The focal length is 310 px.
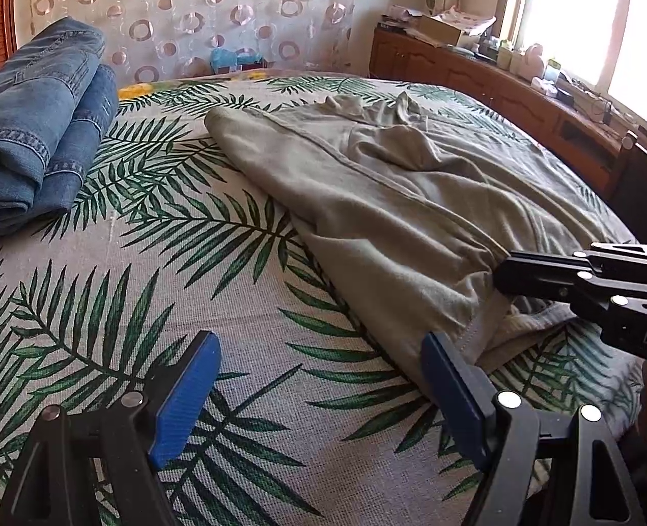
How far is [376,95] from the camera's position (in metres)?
0.345

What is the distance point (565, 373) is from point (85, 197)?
317mm

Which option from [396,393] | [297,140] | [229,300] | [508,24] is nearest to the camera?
[396,393]

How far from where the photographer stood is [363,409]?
11.0 cm

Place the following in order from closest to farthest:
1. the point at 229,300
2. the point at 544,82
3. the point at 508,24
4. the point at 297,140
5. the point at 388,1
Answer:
the point at 229,300 < the point at 297,140 < the point at 544,82 < the point at 508,24 < the point at 388,1

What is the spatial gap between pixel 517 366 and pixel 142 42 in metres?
2.071

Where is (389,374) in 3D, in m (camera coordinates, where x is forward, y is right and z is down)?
(0.121, 0.027, 0.045)

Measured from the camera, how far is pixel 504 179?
0.229 meters

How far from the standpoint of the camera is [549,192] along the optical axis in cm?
23.4

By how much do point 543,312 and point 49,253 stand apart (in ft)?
0.938

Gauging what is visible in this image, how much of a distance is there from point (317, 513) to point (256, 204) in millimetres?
158

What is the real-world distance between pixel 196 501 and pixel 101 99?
31.3 centimetres

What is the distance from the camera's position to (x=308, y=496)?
3.36 inches

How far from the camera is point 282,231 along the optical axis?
16.8 centimetres

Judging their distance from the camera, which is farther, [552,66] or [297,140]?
[552,66]

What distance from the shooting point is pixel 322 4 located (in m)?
1.463

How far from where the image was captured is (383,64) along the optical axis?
178.0 centimetres

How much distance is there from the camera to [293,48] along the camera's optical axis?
1.640 metres

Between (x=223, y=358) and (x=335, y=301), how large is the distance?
0.182 ft

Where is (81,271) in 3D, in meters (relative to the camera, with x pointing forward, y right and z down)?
(0.132, -0.129, 0.005)

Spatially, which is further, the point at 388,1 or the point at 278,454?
the point at 388,1

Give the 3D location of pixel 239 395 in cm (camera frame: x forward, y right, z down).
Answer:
(10.8, -3.1, 5.0)

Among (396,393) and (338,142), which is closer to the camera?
(396,393)
